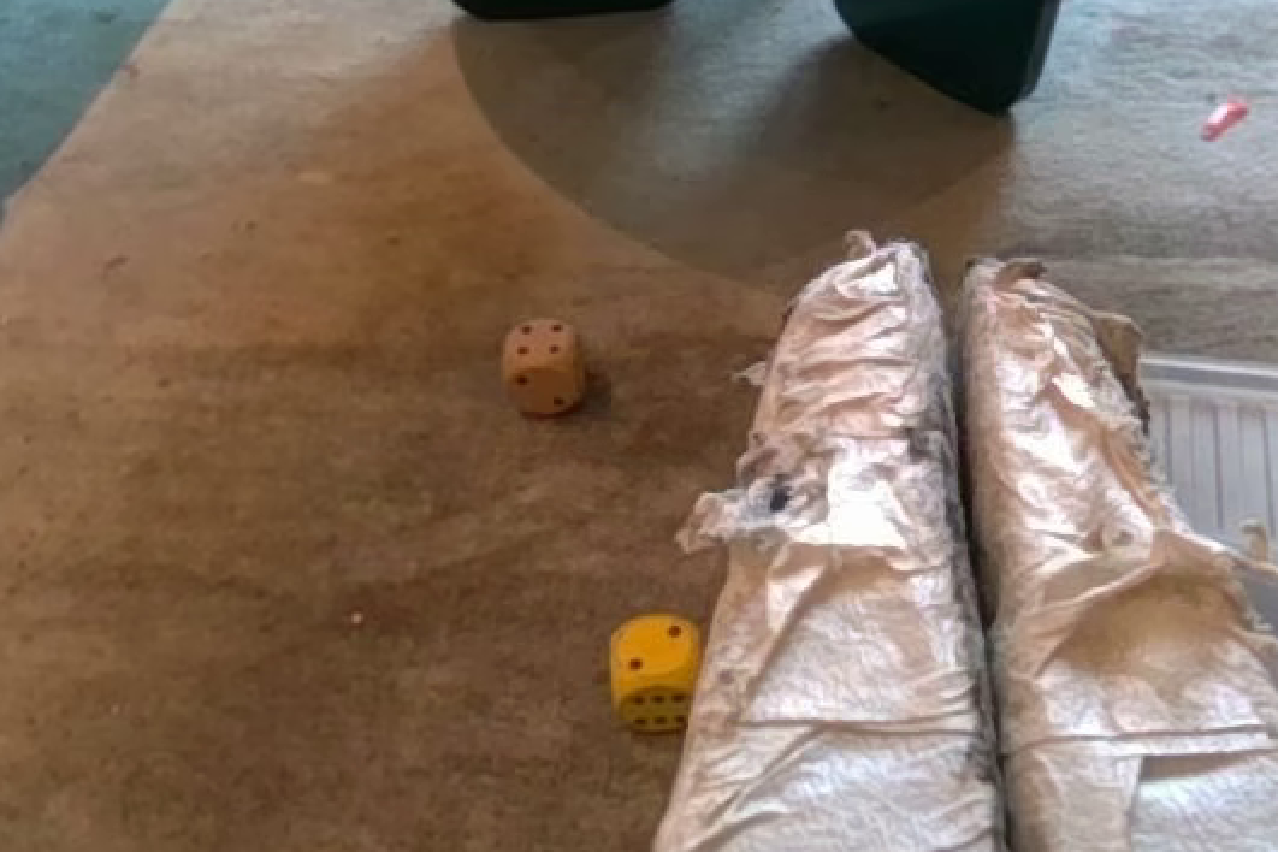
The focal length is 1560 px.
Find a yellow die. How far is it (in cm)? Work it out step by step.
Pixel: (660, 641)
Endpoints: (655, 614), (655, 732)
Size in pixels = 732 - 614 = 118 px
Actual size ≈ 6.6 cm
Depth = focal length × actual size / size in pixels = 1560 × 6.6 / 118 = 87.3 cm
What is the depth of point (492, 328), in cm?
114.3
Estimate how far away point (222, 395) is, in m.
1.09
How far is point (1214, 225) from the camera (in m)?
1.23
